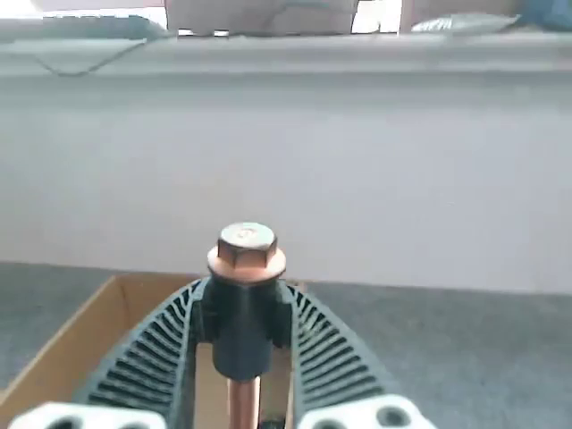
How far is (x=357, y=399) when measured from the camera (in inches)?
3.17

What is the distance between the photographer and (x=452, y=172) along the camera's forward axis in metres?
0.429

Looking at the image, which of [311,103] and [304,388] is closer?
[304,388]

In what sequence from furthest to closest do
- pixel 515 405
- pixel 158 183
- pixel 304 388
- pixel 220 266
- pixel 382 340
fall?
pixel 158 183, pixel 382 340, pixel 515 405, pixel 220 266, pixel 304 388

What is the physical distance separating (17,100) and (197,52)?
235 millimetres

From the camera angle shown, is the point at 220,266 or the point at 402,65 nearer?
the point at 220,266

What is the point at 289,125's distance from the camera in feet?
1.411

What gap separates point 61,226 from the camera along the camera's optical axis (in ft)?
1.713

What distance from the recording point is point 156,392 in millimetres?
82

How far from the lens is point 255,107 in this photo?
42.6 centimetres

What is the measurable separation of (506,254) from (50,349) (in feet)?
1.490

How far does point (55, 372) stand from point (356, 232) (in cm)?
31.9

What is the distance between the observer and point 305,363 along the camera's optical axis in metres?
0.092

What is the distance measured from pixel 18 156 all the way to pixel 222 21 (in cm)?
30.6

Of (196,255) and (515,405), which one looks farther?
(196,255)

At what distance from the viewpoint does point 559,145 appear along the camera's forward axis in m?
0.404

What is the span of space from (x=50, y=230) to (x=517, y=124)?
56.2cm

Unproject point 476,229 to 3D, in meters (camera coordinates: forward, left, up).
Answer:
(0.452, -0.206, -0.017)

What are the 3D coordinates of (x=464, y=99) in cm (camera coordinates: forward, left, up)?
(39.7, -16.9, 11.3)

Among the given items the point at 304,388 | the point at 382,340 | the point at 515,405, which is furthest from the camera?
the point at 382,340

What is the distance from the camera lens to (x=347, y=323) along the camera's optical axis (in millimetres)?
424

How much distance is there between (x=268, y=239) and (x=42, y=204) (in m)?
0.509

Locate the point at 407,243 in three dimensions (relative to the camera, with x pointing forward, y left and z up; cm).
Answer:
(46.9, -13.3, -3.4)
